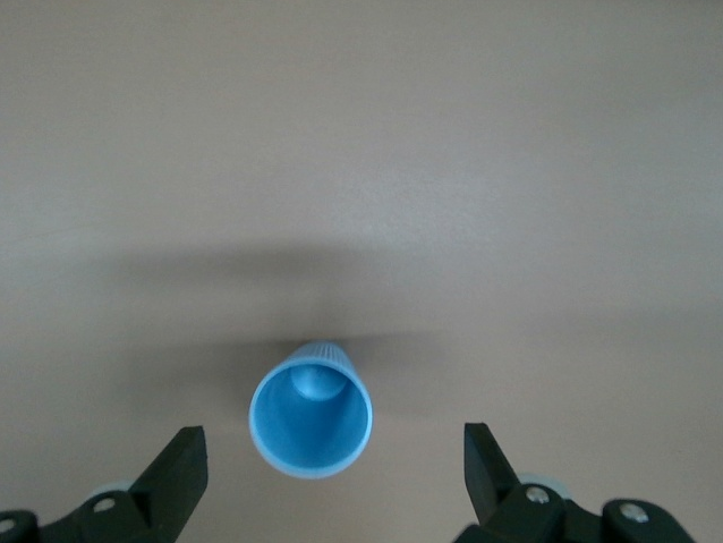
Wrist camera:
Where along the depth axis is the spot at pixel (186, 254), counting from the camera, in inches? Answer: 15 in
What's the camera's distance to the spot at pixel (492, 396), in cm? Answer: 41 cm
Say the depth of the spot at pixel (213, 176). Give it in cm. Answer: 39 cm
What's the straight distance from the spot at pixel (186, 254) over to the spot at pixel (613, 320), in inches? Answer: 16 in
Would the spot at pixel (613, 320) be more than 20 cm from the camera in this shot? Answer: Yes
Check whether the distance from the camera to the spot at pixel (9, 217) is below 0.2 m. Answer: No
